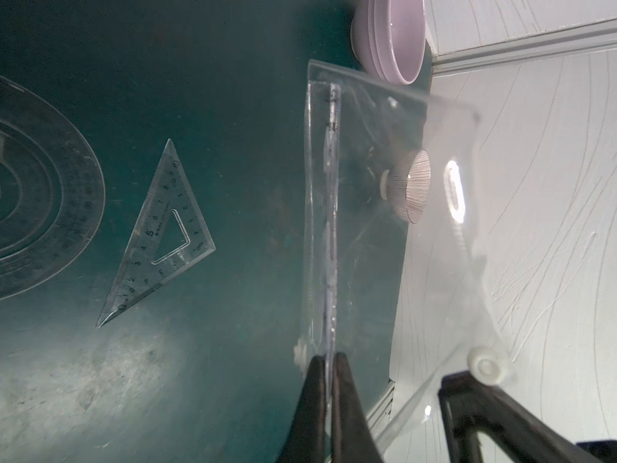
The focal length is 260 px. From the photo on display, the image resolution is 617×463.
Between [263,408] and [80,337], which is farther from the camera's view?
[263,408]

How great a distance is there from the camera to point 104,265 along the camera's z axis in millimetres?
166

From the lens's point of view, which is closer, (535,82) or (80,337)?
(80,337)

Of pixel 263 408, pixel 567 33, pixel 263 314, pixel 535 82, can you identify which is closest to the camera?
pixel 263 314

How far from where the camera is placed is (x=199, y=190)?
203mm

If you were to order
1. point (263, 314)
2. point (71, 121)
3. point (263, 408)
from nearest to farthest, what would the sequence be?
point (71, 121)
point (263, 314)
point (263, 408)

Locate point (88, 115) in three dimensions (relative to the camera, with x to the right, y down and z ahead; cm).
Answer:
(-12.0, -5.9, 15.0)

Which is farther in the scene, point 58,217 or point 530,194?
point 530,194

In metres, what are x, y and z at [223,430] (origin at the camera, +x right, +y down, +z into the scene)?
(-0.079, 0.174, 0.257)

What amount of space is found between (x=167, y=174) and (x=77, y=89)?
0.058m

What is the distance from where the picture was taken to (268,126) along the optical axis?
242 millimetres

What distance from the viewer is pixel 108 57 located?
151 mm

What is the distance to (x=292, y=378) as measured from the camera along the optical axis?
1.075ft

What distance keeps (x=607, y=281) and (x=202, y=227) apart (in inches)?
24.75

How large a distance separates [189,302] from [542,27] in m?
0.681

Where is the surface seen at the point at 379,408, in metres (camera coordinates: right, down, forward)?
(0.162, 0.373, 0.595)

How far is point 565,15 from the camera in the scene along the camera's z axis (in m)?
0.403

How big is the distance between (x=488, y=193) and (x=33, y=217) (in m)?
0.646

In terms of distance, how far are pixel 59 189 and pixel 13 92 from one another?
44 millimetres

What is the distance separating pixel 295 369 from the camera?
12.92 inches

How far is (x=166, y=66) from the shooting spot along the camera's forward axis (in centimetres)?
17.3

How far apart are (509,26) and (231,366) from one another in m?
0.667

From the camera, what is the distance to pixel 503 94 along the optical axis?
50.9 centimetres
